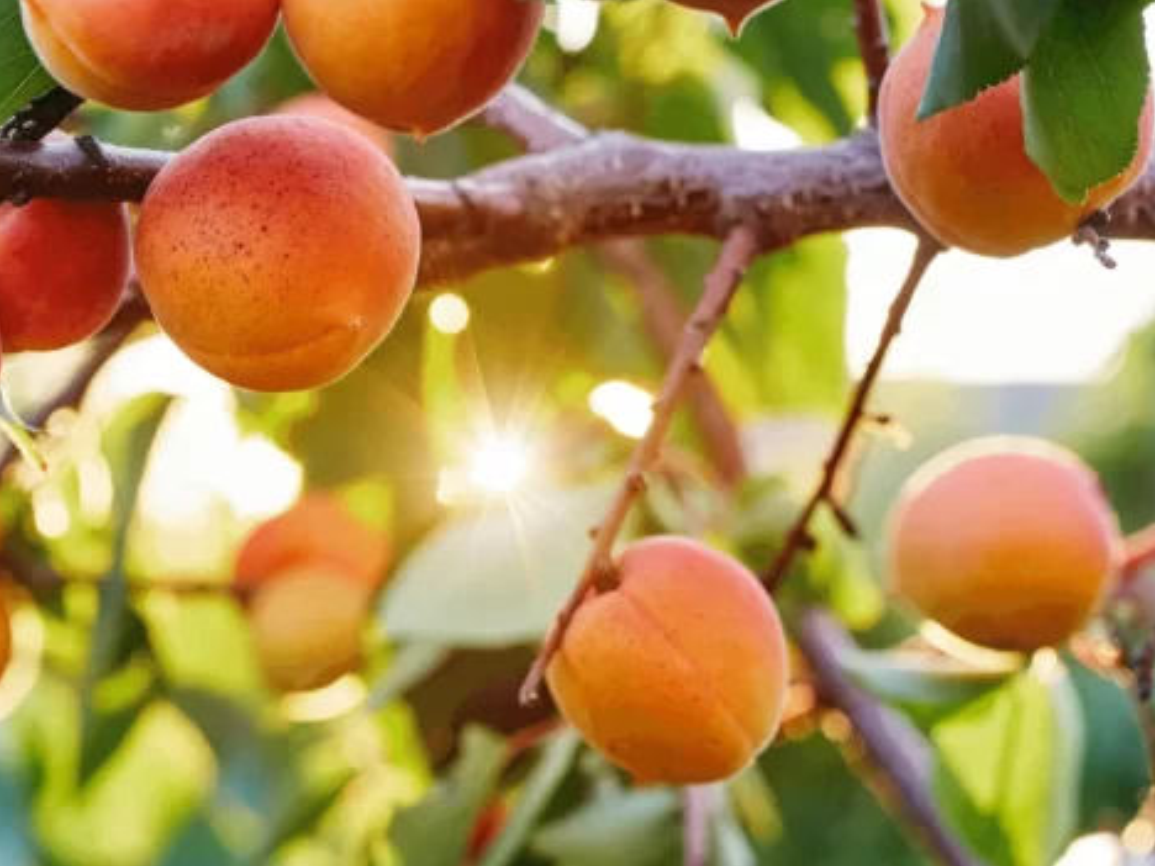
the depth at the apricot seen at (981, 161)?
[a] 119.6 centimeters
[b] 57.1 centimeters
b
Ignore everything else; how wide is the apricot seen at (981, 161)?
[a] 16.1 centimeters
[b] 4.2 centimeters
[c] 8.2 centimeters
b
